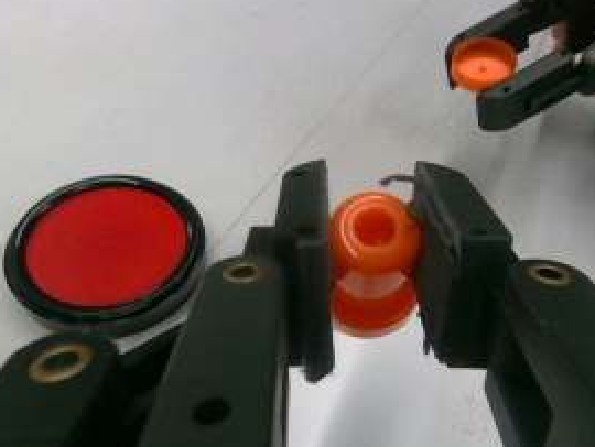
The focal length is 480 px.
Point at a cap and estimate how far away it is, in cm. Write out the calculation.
Pixel: (485, 60)
Endpoints: (450, 66), (516, 66)
Size in the image = 516 - 450 = 66 px
Real size ≈ 2.9 cm
Distance = focal length × real size / size in the image = 480 × 2.9 / 66 = 21.1 cm
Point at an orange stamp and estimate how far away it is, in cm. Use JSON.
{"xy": [373, 258], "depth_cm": 9.7}
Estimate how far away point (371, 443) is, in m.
0.159
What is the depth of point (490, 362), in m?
0.082
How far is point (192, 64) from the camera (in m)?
0.270
